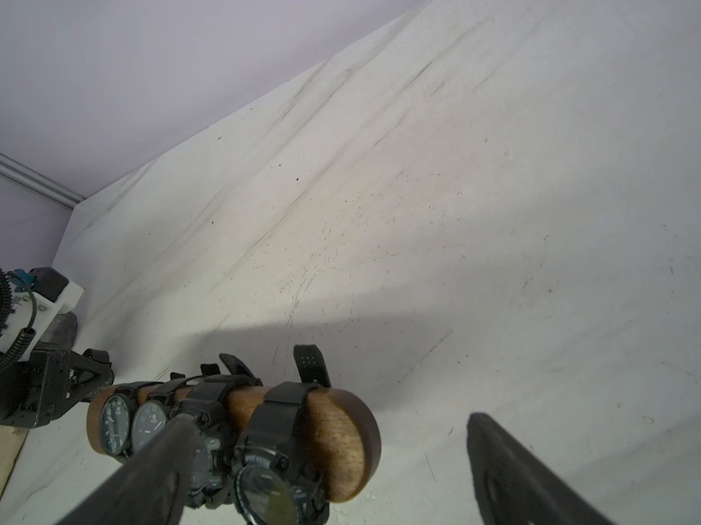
Along the tool axis, the black watch at (276, 481) sits beyond the tool tip by 23mm.
To line the gripper up with the black watch at (276, 481), it should move 25mm left and 66mm down.
